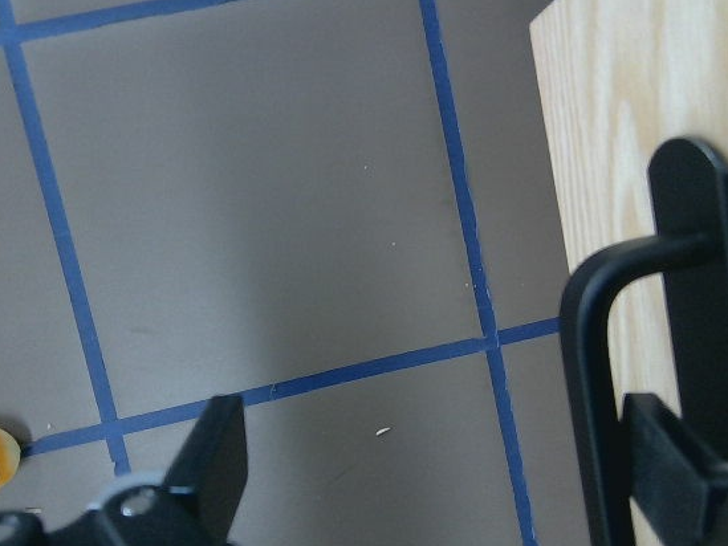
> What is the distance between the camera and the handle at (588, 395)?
0.139 m
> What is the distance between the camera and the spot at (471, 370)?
0.391 m
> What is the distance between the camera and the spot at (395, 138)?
0.374 m
